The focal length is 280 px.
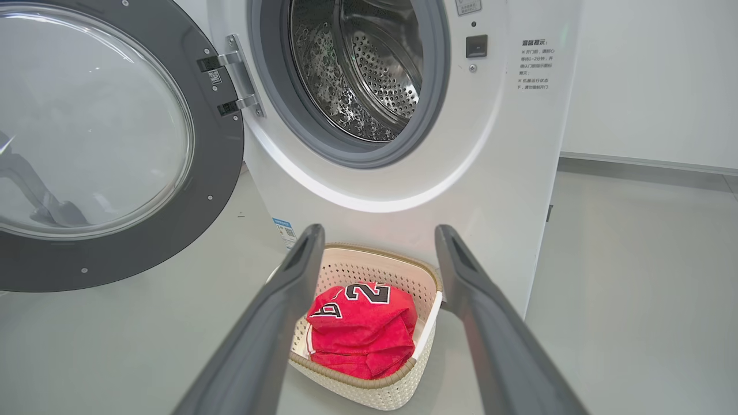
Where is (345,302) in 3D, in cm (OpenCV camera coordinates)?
(-3.4, 16.5, 48.1)

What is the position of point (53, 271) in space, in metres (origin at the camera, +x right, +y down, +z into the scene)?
(-0.421, 0.089, 0.368)

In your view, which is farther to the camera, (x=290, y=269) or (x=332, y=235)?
(x=332, y=235)

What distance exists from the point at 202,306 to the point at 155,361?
0.459 ft

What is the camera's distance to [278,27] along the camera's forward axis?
16.72 inches

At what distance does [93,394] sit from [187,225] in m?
0.431

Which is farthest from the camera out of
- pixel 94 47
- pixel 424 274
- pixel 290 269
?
pixel 424 274

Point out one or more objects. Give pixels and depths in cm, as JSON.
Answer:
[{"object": "drum", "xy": [369, 75], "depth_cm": 73.7}]

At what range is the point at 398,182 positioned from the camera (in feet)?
1.491

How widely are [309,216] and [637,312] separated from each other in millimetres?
638

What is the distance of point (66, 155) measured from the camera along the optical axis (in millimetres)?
330

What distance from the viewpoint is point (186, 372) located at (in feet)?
1.799

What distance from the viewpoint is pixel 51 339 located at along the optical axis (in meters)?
0.696

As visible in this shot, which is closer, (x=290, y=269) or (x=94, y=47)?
(x=290, y=269)

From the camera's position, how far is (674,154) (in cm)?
70.1

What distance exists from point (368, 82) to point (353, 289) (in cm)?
53.5

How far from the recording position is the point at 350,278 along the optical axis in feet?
1.972

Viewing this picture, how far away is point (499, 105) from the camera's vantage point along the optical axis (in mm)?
297
